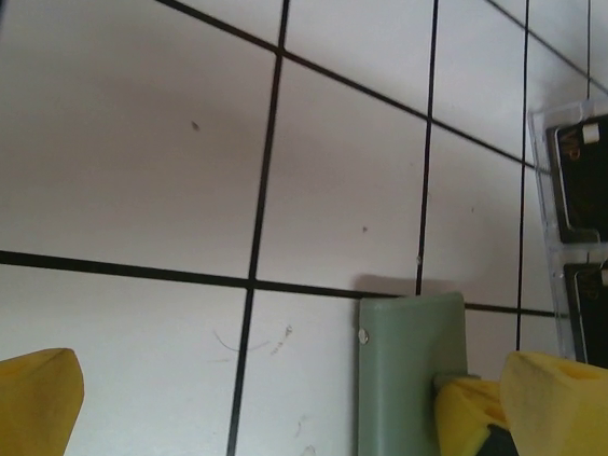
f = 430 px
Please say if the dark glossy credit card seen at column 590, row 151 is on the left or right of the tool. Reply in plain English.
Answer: With respect to the fingers, the dark glossy credit card seen at column 590, row 151 is located on the right.
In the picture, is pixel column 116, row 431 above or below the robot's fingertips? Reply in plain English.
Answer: In the picture, pixel column 116, row 431 is below the robot's fingertips.
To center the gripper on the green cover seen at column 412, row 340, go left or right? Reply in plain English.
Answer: To bring the tool in line with the green cover seen at column 412, row 340, nudge it right.
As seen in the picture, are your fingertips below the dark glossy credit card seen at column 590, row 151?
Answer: Yes.
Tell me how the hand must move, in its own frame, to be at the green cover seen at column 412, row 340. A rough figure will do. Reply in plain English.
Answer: Measured from the fingertips in the end effector's frame, the green cover seen at column 412, row 340 lies 6 cm right, 7 cm down and 8 cm forward.
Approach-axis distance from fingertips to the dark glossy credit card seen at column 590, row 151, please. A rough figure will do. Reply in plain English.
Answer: In the pointing direction, the distance still to close between the jaws and the dark glossy credit card seen at column 590, row 151 is 21 cm.
